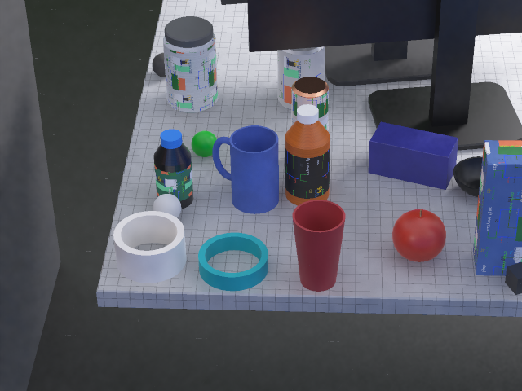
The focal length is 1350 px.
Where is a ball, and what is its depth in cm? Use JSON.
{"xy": [167, 204], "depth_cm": 188.2}
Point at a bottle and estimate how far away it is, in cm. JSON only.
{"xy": [307, 157], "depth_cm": 187.8}
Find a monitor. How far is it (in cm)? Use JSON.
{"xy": [400, 24], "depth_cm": 198.4}
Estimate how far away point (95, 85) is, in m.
3.387
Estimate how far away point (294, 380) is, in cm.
255.3
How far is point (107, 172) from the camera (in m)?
3.094
